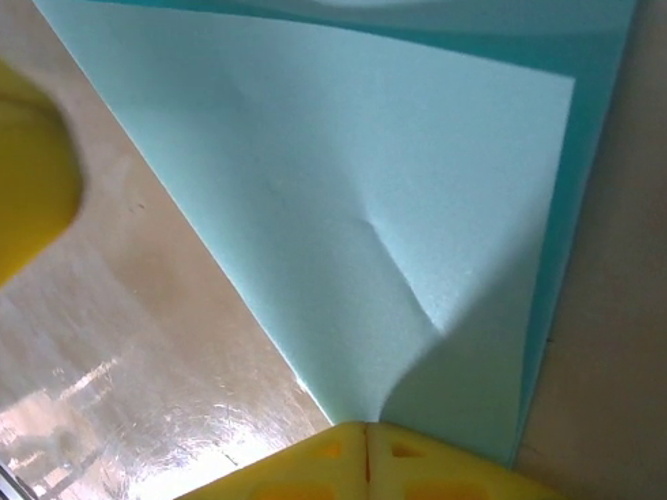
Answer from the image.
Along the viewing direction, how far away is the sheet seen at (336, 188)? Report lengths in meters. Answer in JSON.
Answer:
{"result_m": 0.078}
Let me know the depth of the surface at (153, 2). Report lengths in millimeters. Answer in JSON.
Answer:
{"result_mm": 88}
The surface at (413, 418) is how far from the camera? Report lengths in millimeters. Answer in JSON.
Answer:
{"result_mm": 85}
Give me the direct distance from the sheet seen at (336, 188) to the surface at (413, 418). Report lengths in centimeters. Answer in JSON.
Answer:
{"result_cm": 3.8}
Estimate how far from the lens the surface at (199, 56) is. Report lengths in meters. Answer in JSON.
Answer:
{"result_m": 0.086}
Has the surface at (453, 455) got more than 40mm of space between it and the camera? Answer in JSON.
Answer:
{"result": true}
